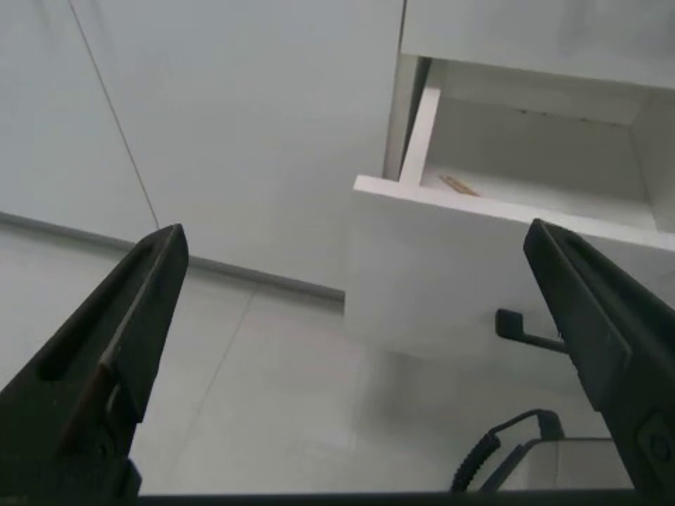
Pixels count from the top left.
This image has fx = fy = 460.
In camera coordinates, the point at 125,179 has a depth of 74 centimetres.
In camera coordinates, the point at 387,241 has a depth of 37 centimetres.
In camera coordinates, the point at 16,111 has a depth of 68 centimetres.
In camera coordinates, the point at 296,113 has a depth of 57 centimetres.
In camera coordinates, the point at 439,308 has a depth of 42 centimetres.
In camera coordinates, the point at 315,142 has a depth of 60 centimetres.
